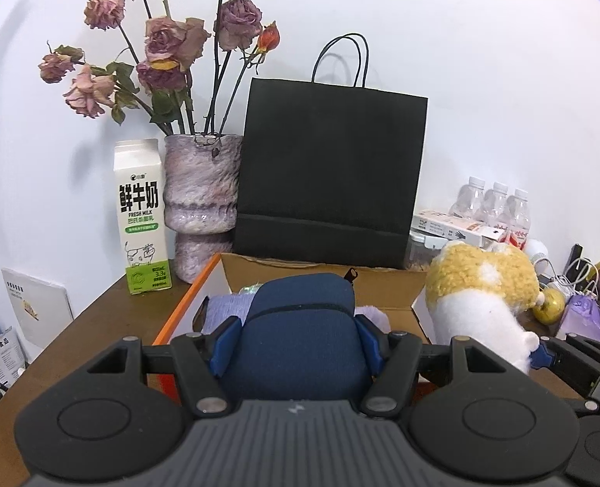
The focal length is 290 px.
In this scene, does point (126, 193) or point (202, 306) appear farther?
point (126, 193)

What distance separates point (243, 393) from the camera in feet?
0.328

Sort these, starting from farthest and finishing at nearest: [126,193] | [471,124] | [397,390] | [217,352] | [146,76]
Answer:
1. [471,124]
2. [126,193]
3. [146,76]
4. [217,352]
5. [397,390]

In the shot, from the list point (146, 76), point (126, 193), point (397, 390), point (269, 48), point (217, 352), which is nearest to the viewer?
point (397, 390)

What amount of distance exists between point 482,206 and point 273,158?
1.366ft

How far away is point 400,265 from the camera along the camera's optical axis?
1.374 ft

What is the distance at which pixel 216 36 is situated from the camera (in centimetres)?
27.1

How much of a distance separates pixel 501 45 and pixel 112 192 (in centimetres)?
88.6

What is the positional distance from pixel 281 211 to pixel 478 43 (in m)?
0.519

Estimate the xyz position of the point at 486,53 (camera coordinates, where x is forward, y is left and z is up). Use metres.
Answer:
(0.390, -0.371, 0.381)

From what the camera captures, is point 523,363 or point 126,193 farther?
point 126,193

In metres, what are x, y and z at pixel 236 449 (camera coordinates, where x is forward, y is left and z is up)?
(0.044, 0.012, -0.039)

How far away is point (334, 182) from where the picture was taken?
0.393 metres

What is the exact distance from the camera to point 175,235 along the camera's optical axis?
1.480 ft

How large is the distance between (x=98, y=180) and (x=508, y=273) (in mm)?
707

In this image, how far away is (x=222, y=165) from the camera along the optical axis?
0.395 metres

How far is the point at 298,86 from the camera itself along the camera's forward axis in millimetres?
359

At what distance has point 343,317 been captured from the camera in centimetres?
12.7

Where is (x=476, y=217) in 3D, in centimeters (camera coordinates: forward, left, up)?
(48.1, -34.0, 5.2)

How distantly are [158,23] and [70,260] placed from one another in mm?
646

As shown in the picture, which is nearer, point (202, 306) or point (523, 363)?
point (523, 363)

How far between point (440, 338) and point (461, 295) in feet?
0.102

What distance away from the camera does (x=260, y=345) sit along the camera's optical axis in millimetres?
115
